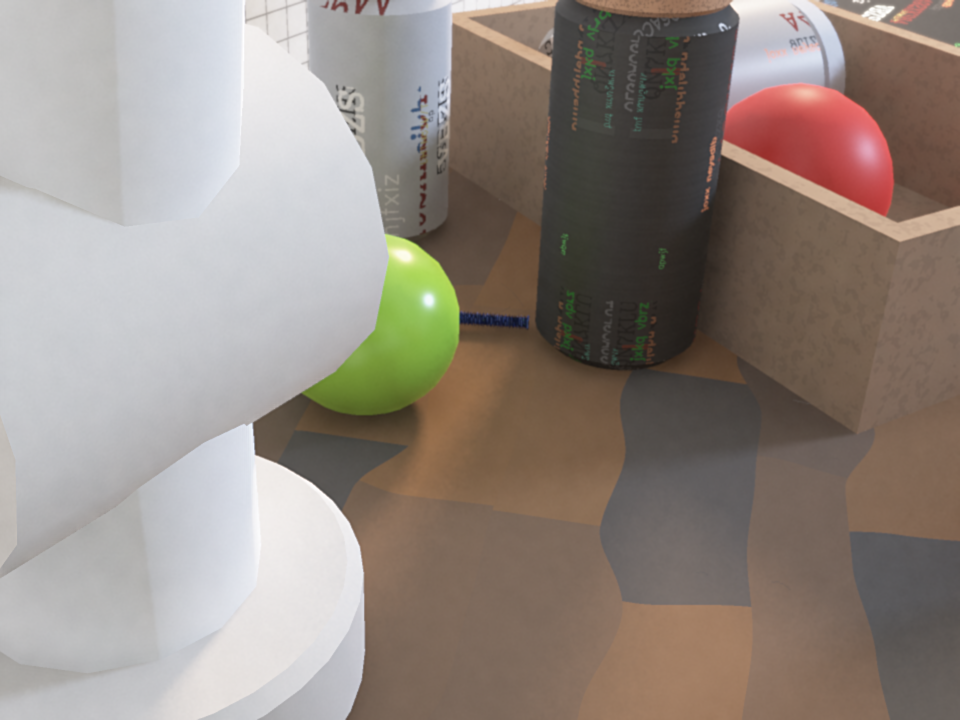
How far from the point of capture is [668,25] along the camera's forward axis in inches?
15.98

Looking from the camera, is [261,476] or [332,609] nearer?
[332,609]

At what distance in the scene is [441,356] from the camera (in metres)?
0.42

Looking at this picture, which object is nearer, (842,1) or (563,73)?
(563,73)

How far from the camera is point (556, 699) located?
12.92 inches

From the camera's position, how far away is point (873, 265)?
417mm

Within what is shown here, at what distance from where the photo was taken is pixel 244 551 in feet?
0.98

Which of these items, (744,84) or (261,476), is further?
(744,84)

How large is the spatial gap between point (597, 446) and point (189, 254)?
220mm

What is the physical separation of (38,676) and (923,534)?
0.870 ft

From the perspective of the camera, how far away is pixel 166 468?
10.46 inches

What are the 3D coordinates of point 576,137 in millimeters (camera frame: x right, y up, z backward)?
(33, 77, -433)

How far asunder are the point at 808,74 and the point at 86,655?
459 mm

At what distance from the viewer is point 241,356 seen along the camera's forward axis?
256 millimetres

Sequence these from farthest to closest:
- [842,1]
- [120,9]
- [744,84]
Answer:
[842,1], [744,84], [120,9]

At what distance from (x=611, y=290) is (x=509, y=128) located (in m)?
0.17

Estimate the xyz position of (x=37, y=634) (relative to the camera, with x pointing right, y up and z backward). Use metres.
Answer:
(-0.099, -0.061, -0.279)

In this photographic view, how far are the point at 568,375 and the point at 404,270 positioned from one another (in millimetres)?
88

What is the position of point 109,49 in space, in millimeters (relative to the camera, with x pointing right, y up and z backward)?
(-63, 53, -212)

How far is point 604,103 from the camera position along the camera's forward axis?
1.378 ft

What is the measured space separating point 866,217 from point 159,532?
10.40 inches

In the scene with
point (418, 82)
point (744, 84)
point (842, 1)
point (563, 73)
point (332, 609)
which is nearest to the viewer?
point (332, 609)

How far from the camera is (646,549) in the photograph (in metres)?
0.38
